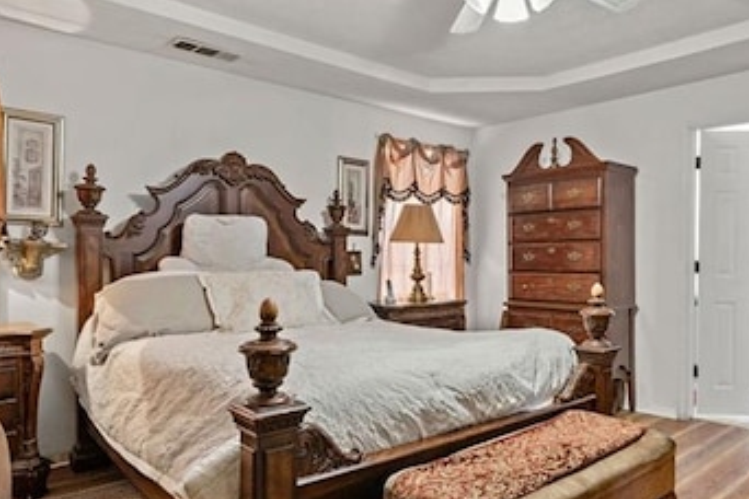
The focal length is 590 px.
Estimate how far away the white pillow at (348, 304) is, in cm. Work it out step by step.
Edge pixels: (324, 280), (365, 319)
Actual span ≈ 38.2 cm
Apparent span = √((365 - 324)² + (319 - 280)²) = 57 px
Distance = focal length × actual span / apparent span = 590 × 38.2 / 57 = 395.4 cm
